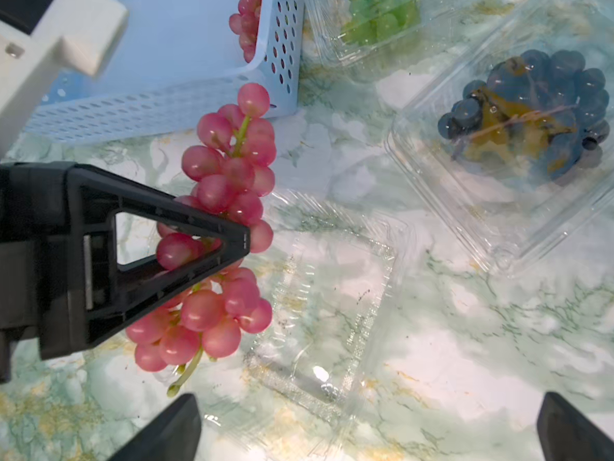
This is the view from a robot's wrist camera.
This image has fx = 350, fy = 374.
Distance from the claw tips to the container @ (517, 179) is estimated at 23.2 centimeters.
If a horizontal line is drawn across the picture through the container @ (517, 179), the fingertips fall below it.
